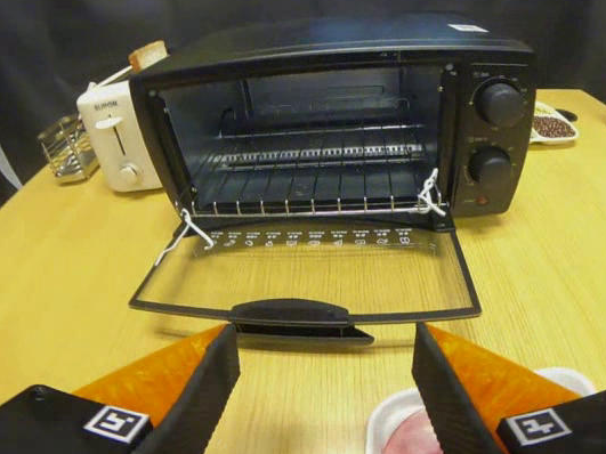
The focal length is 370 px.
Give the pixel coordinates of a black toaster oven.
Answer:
[339, 116]

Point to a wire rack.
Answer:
(316,157)

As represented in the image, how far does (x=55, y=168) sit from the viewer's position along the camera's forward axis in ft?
1.650

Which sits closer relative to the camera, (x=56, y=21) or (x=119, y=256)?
(x=119, y=256)

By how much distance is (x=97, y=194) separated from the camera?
45.5 cm

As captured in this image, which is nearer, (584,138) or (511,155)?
(511,155)

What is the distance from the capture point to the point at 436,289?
0.881 ft

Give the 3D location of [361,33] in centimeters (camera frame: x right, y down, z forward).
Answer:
(4.9, -19.5, 27.9)

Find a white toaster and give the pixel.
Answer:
(116, 135)

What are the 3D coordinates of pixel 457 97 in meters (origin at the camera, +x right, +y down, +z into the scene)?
(0.115, -0.109, 0.241)

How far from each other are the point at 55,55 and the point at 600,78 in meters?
1.315

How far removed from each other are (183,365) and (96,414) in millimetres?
46

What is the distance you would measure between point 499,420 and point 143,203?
43.6cm

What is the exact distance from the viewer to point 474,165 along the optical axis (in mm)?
271

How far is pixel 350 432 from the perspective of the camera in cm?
18.8

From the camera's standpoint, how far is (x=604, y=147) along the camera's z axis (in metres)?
0.386

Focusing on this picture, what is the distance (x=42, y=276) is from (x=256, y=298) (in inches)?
10.07

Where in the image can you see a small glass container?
[67,148]

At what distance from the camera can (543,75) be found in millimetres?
618

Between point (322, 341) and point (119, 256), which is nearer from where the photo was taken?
point (322, 341)

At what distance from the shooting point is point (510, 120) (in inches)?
9.15
